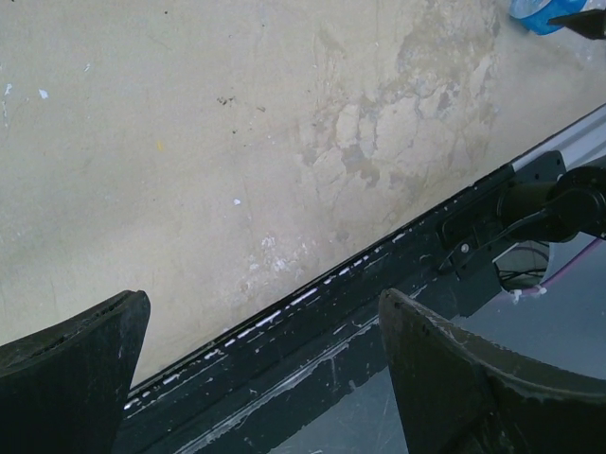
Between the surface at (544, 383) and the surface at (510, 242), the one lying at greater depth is the surface at (510, 242).
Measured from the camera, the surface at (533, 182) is 43.8 centimeters away.
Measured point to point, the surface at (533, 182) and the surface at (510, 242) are 7.1 centimeters apart.
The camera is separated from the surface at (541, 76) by 49.5 centimeters.
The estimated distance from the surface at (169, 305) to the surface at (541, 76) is 48.9 centimeters.
